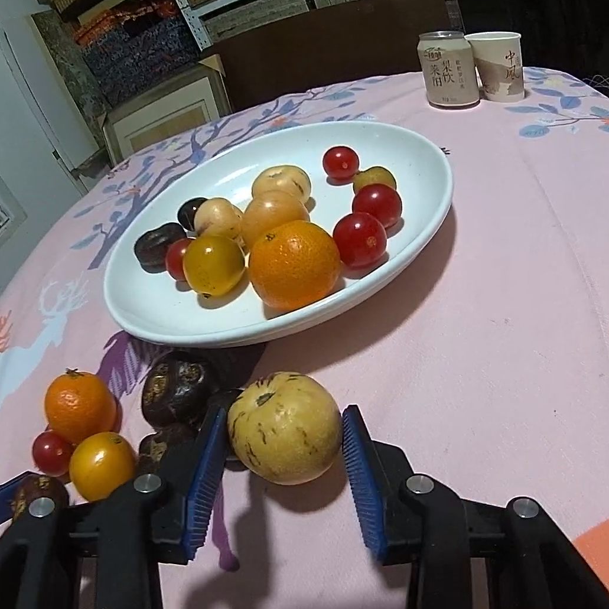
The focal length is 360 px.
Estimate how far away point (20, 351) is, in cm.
29.5
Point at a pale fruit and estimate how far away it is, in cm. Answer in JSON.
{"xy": [285, 427], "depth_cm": 10.6}
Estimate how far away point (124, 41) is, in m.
1.104
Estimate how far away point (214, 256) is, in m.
0.202
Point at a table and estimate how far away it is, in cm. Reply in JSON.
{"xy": [549, 276], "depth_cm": 15.7}
